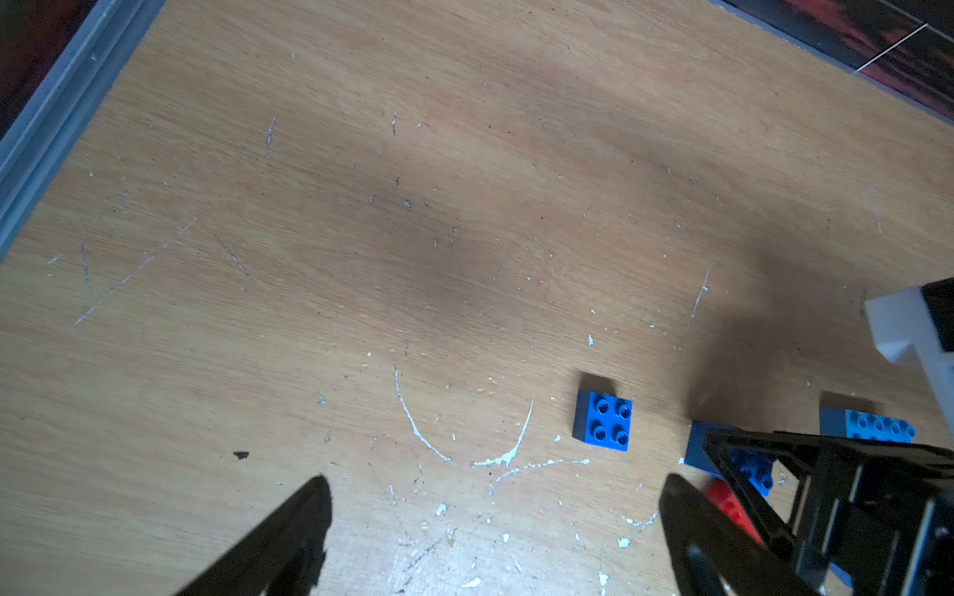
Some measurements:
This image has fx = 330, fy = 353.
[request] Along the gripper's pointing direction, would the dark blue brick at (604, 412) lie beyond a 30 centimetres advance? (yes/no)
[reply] No.
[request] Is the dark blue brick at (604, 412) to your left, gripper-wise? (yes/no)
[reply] No.
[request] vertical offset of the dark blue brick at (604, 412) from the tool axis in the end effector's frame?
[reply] 7.7 centimetres down.
